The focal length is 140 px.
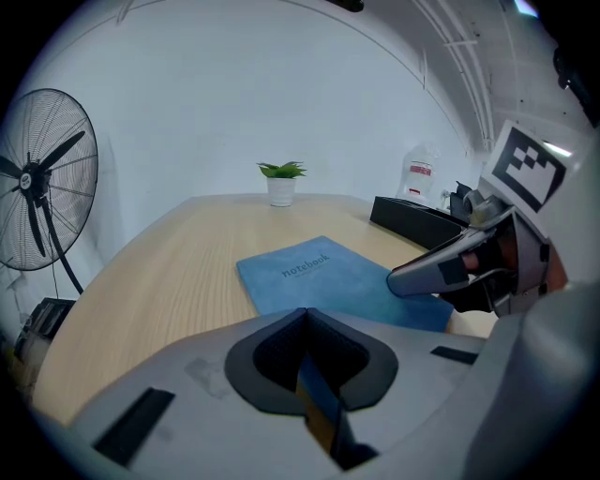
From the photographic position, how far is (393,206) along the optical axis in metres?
0.341

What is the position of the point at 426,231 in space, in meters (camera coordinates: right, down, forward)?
(0.289, -0.021, 0.270)

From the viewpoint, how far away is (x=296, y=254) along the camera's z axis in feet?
0.640

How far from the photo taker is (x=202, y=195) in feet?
2.010

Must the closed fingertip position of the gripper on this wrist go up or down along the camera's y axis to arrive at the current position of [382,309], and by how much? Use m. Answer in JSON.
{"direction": "down", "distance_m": 0.020}

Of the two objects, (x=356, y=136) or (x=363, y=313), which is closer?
(x=363, y=313)

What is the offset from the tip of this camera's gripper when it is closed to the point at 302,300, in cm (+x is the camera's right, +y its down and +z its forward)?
(-0.8, 0.7, 2.3)

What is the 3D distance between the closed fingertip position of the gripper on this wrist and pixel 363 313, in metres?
0.058

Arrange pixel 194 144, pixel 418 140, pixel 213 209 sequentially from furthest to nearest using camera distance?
pixel 418 140, pixel 194 144, pixel 213 209

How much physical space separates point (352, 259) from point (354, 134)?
3.167 feet

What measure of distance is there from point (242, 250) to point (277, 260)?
0.221ft

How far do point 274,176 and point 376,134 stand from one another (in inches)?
36.91

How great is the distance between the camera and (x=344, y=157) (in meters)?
0.824

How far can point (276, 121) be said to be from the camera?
0.587 m

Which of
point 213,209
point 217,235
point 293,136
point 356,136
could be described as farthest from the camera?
point 356,136

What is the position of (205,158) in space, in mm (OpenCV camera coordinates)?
(-460, -386, 543)

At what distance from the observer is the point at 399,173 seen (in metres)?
1.086

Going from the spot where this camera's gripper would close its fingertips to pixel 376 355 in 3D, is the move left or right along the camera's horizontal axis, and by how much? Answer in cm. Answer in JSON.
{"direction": "right", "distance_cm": 2.5}

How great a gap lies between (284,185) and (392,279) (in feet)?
1.340

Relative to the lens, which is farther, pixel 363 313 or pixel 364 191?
pixel 364 191

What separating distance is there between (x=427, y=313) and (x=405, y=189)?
1.396m

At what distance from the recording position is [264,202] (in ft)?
1.691

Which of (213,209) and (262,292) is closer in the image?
(262,292)

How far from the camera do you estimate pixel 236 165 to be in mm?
619

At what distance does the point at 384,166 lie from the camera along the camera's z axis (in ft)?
3.223

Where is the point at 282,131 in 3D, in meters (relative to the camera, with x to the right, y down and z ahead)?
(-0.103, -0.561, 0.625)

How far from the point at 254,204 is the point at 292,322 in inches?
18.14
